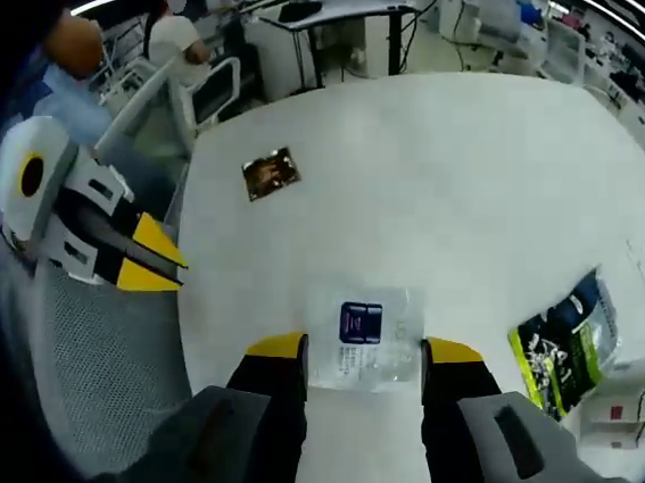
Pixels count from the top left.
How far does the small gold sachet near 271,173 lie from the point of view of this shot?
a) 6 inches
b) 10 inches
b
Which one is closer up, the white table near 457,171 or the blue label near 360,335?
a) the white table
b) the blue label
b
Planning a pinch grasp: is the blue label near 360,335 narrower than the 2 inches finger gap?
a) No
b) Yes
b
